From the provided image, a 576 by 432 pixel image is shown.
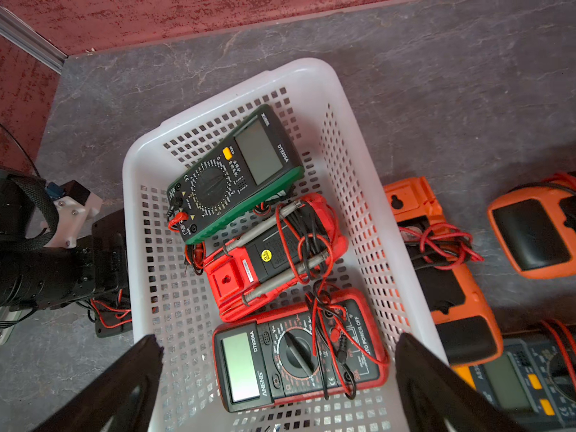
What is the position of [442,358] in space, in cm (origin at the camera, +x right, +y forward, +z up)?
(10.7, 17.6, -9.2)

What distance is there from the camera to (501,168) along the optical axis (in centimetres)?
28.8

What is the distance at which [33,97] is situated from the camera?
51.3cm

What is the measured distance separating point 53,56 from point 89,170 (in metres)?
0.33

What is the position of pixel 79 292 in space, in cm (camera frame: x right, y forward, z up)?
(-24.4, 27.0, -8.3)

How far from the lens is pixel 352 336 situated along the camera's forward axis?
0.815 feet

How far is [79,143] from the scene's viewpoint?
45.5 cm

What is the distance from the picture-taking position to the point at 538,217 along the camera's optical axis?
0.766 ft

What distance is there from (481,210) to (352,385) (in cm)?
22.6

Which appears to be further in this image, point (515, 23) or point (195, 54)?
point (195, 54)

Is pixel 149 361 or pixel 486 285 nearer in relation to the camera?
pixel 149 361

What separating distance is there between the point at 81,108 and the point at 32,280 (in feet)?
1.33

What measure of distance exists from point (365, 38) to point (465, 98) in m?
0.16

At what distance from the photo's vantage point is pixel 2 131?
468 millimetres

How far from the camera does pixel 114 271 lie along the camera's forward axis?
28.6cm

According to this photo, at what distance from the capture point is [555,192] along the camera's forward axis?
0.770 ft

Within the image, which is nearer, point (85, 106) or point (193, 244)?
point (193, 244)

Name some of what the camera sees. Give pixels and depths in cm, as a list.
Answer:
- ANENG multimeter (298, 359): 25.1 cm
- orange multimeter (444, 269): 23.2 cm
- yellow multimeter (530, 385): 22.4 cm
- red multimeter (269, 257): 26.6 cm
- basket (361, 179): 21.9 cm
